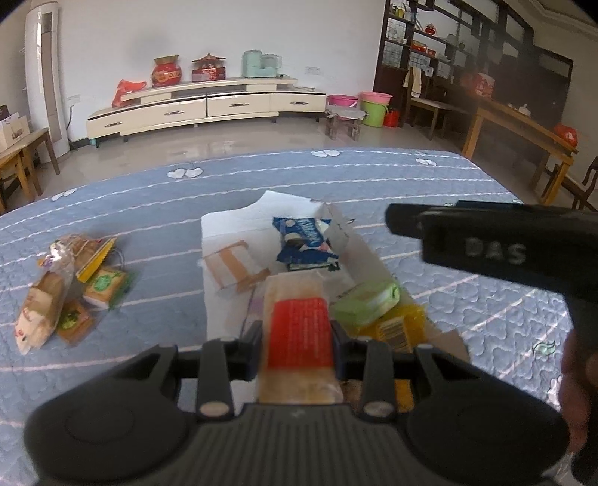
- Check whether the camera can see an open white cardboard box. Return JSON.
- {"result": true}
- For the log: distance between the yellow packet near (396, 329) and the spot at pixel (364, 69) (inches)? Roughly is fine. Return JSON.
- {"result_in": 120}
- how far behind the spot at pixel (494, 303), depth-wise, is the spot at pixel (152, 165) (inches)? Roughly is fine. Return JSON.
- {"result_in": 53}
- How much distance separates the camera from the blue cookie packet (inches)? Roughly is fine. Return JSON.
- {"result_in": 10}
- What distance separates the spot at pixel (394, 310) from the green packet near (368, 302) (inches)? Roughly is fine. Return JSON.
- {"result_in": 1}
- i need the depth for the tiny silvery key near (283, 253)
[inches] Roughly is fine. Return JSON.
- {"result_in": null}
